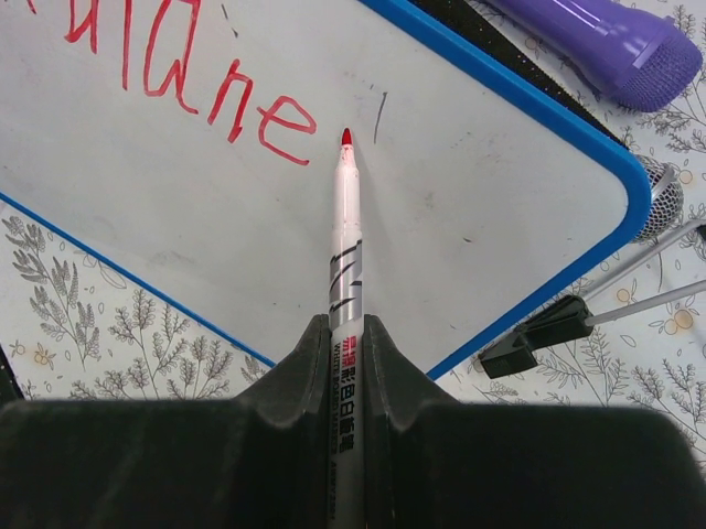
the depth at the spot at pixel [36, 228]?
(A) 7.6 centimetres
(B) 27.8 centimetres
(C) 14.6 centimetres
B
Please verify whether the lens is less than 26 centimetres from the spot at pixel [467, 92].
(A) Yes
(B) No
A
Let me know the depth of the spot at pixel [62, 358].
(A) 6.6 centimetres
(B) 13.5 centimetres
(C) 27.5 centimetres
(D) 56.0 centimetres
C
